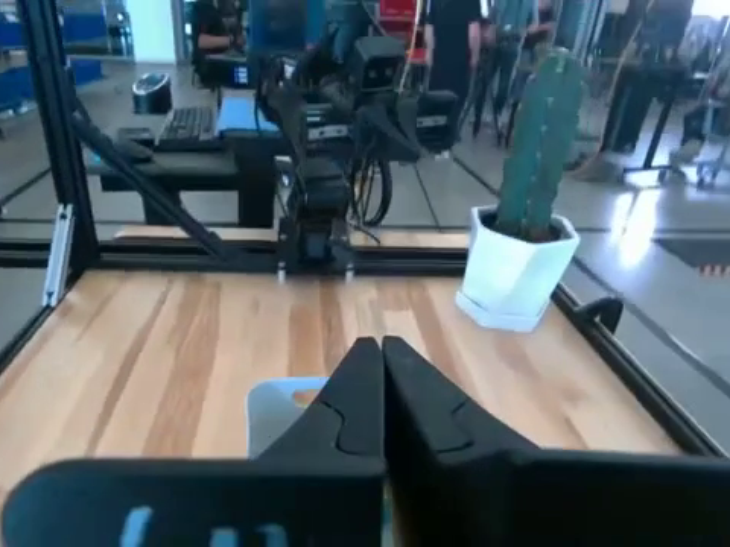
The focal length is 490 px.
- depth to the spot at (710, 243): 331cm.
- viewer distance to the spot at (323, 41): 59cm.
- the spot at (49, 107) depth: 61cm.
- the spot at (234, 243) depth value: 84cm.
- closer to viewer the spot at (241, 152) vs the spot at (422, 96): The spot at (422, 96).
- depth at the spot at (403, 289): 77cm.
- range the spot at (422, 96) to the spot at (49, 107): 48cm.
